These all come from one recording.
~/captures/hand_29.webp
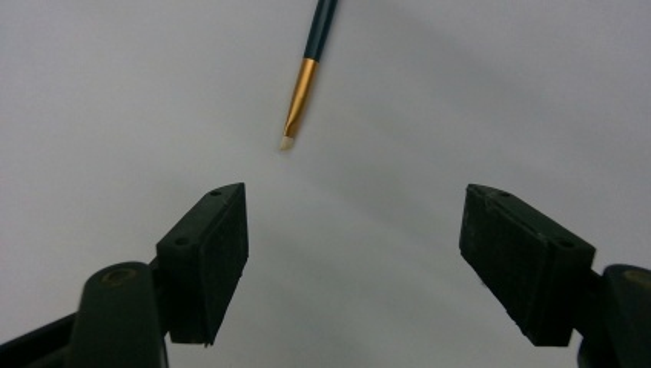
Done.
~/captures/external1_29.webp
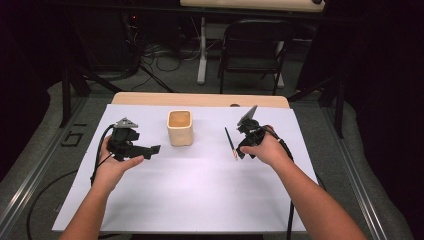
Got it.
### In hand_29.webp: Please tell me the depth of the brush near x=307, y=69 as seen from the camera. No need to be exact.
approximately 15 centimetres

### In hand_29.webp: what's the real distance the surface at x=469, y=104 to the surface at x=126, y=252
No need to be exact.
approximately 18 centimetres

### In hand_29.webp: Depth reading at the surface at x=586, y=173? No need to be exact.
approximately 16 centimetres

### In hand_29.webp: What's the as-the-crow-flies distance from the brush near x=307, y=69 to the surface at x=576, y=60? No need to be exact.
approximately 12 centimetres

